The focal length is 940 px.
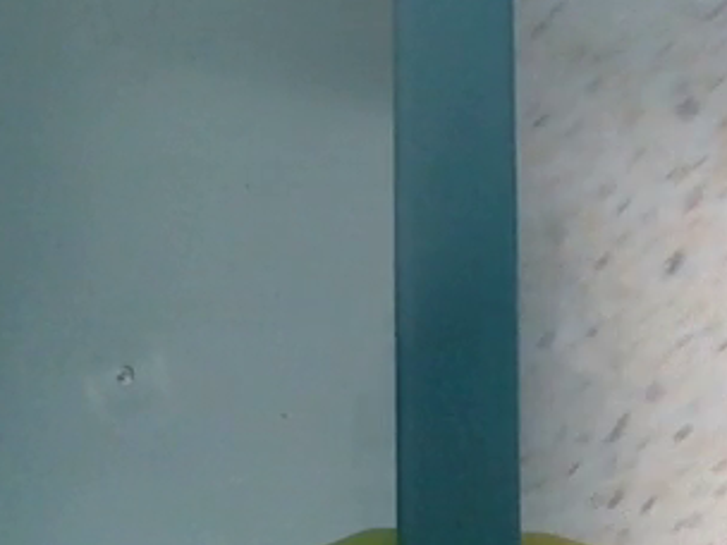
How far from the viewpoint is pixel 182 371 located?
18.5cm

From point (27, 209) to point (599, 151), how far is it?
0.114 meters

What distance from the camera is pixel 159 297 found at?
0.610 ft

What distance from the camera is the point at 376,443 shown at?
179mm

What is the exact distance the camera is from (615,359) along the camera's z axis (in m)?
0.186

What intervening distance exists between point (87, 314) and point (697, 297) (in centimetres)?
12.1

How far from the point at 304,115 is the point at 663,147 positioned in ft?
0.237

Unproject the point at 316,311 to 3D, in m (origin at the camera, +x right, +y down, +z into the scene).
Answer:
(-0.009, 0.007, 0.181)

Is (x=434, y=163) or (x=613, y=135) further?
(x=613, y=135)

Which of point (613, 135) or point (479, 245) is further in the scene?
point (613, 135)

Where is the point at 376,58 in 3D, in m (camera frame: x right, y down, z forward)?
(0.003, -0.041, 0.179)

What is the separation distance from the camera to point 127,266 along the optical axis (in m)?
0.187

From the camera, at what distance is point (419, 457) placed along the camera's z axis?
0.070 meters

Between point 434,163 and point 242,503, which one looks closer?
point 434,163

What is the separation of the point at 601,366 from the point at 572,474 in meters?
0.022

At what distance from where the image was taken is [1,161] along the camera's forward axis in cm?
19.0

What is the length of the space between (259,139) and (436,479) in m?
0.122

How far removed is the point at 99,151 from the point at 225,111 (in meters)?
0.026

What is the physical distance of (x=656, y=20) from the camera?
185 mm

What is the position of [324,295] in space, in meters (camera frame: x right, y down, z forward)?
(-0.007, 0.004, 0.180)

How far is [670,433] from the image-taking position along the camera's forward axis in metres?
0.185
